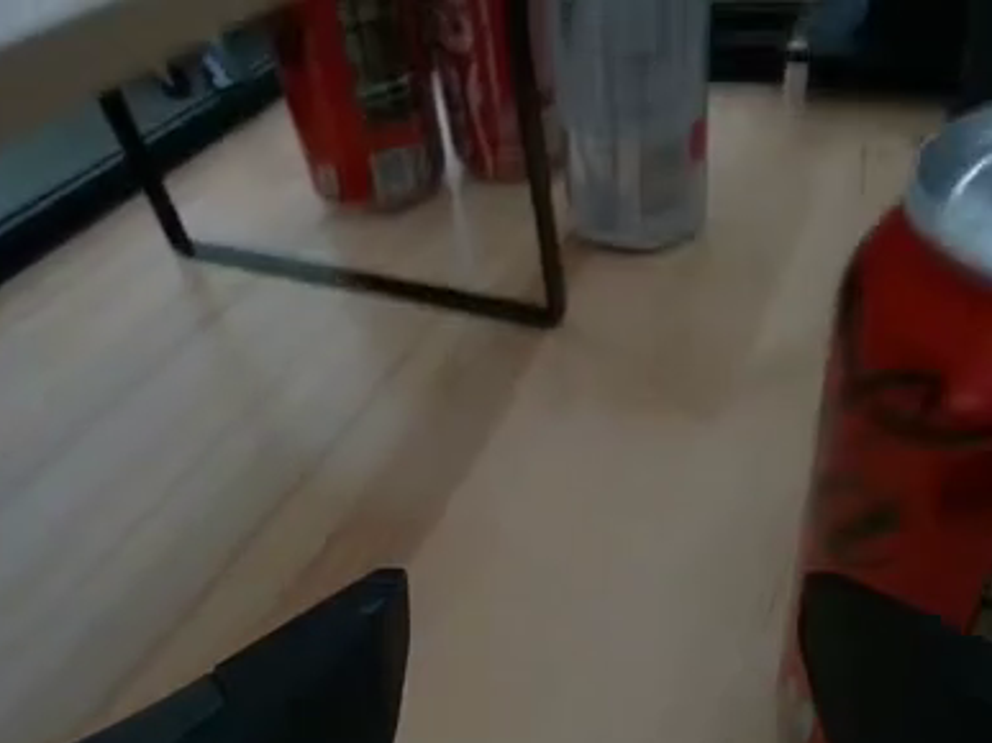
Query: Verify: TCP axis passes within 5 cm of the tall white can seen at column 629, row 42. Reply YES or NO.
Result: NO
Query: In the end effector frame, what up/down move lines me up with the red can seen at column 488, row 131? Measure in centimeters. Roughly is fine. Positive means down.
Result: -7
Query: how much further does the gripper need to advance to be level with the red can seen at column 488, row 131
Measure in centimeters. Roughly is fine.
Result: 31
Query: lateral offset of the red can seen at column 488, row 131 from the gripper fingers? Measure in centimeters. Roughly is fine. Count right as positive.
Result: -3
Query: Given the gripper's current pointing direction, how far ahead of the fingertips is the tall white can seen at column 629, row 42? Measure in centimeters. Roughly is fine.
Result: 21
